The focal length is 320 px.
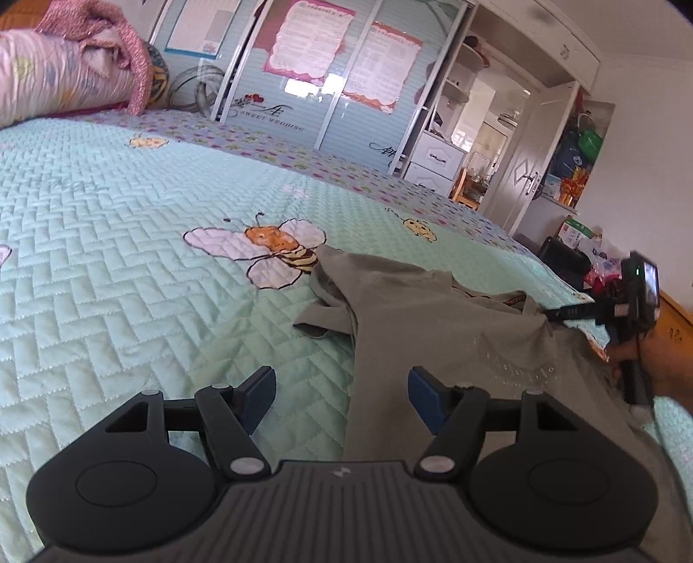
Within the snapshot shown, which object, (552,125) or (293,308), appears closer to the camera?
(293,308)

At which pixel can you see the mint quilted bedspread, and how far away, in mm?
(130, 269), 196 mm

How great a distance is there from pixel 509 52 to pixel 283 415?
10.477ft

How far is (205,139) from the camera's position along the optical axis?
72.4cm

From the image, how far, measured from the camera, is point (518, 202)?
7.587ft

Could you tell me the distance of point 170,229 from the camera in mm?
261

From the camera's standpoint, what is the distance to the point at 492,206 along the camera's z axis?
9.127ft

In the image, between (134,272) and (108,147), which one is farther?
(108,147)

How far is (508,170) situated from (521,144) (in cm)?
30.2

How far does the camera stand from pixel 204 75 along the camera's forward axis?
5.461 feet

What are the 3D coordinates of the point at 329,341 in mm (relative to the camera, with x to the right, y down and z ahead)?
(-7, 32, 213)

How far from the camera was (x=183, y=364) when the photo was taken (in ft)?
0.496

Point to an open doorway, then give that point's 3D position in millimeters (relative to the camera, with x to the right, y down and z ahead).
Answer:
(490,143), at (2025, -2033, 3687)

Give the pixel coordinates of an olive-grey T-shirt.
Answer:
[455, 329]

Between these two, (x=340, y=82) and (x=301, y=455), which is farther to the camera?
(x=340, y=82)

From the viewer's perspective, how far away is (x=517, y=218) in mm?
2271

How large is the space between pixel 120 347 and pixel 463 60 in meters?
2.893

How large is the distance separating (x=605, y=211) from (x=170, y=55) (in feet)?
10.699

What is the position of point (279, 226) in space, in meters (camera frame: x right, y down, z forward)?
(-0.071, -0.078, 0.361)

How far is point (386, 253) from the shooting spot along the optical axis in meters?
0.411
